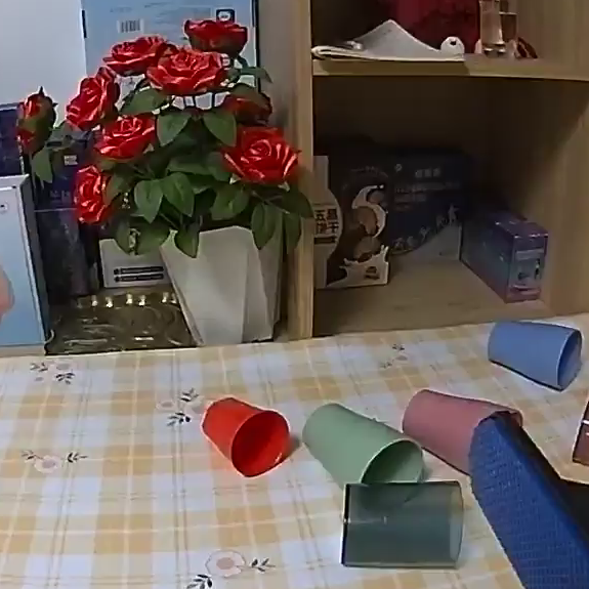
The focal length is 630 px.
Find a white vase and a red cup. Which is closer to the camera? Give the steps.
White vase: pixel (224, 285), depth ~ 78.9 cm
Red cup: pixel (247, 433), depth ~ 57.9 cm
Compare the depths: 57.9 < 78.9
Closer to the camera: red cup
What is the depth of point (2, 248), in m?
0.832
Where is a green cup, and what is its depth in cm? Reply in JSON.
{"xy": [355, 447], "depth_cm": 50.5}
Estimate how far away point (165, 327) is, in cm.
91.8
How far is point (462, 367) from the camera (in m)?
0.719
